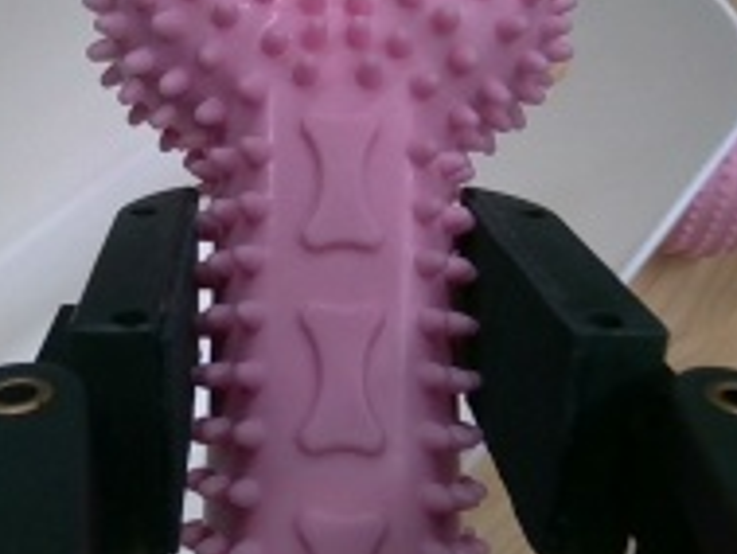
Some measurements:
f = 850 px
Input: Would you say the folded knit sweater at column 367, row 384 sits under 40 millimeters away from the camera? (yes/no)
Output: This photo doesn't show any folded knit sweater.
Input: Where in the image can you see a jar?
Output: There isn't a jar in this view.
